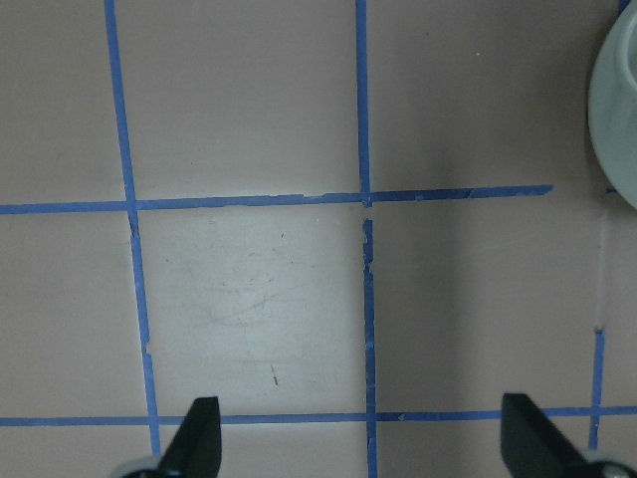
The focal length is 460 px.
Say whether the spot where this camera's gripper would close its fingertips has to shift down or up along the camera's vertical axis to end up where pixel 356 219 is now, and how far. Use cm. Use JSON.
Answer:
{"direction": "up", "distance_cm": 7.9}

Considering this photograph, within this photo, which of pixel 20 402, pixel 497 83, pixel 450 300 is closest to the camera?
pixel 497 83

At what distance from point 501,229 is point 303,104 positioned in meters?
0.233

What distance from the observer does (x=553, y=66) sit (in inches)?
17.13

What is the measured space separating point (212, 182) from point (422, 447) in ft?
1.190

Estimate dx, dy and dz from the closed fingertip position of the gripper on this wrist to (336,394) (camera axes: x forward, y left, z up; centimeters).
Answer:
(33.8, -0.5, -10.9)

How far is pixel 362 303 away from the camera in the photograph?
0.480 m

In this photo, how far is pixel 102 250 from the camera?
0.479 meters

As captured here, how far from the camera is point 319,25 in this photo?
435 mm

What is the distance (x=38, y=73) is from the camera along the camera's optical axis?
45.0 centimetres

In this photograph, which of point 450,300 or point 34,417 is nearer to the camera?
point 450,300

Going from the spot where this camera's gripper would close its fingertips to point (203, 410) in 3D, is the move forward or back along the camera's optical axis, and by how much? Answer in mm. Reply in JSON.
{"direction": "back", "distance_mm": 25}

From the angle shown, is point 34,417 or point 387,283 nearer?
point 387,283

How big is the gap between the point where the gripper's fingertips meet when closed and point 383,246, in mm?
317

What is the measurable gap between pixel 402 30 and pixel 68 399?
52.2 centimetres

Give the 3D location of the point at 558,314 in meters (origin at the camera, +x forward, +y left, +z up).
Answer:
(0.476, -0.245, -0.076)

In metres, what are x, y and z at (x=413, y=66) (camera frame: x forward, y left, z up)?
(0.439, -0.088, 0.166)

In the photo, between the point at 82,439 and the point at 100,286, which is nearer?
the point at 100,286

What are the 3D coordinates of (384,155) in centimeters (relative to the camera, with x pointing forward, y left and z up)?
(45.4, -6.2, 8.4)

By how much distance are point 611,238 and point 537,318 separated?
10.7cm

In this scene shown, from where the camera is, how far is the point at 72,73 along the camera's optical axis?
44.9 centimetres

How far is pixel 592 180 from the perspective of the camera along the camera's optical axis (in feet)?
1.483

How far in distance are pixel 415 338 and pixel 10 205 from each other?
0.441m

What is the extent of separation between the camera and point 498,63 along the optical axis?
43.6 centimetres

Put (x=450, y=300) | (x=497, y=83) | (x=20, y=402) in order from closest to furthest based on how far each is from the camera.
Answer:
(x=497, y=83), (x=450, y=300), (x=20, y=402)

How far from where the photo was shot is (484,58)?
0.436m

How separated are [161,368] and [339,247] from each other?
23.4cm
